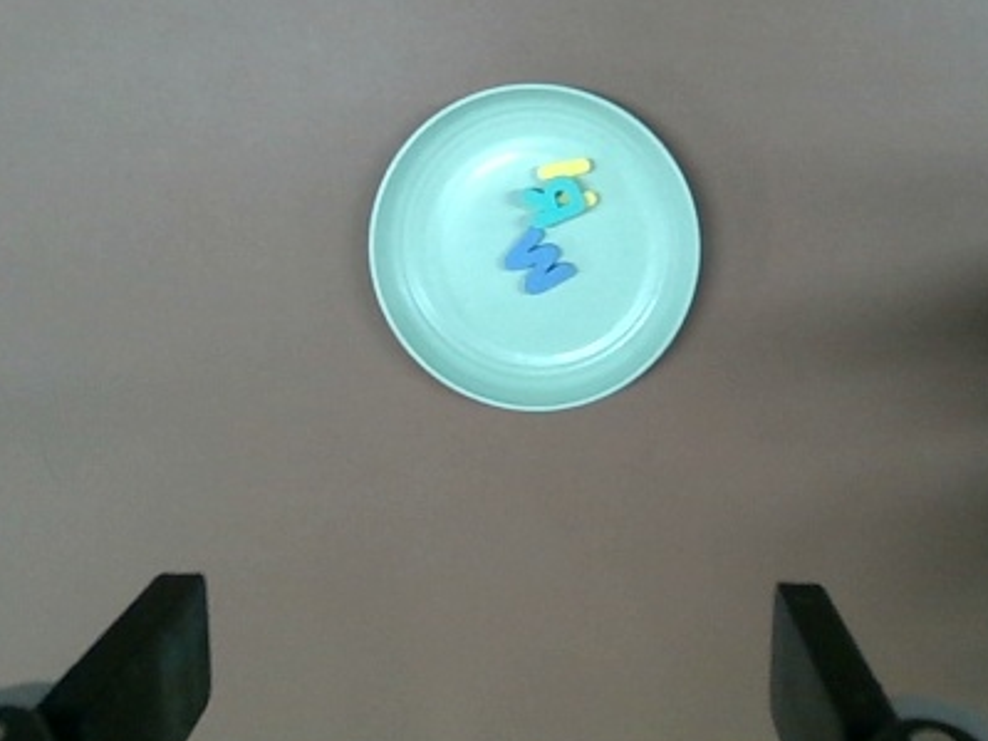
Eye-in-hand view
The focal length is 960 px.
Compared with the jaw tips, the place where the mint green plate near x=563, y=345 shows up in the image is higher.
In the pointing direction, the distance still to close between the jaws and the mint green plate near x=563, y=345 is 17 in.
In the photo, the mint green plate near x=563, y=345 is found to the right of the gripper.
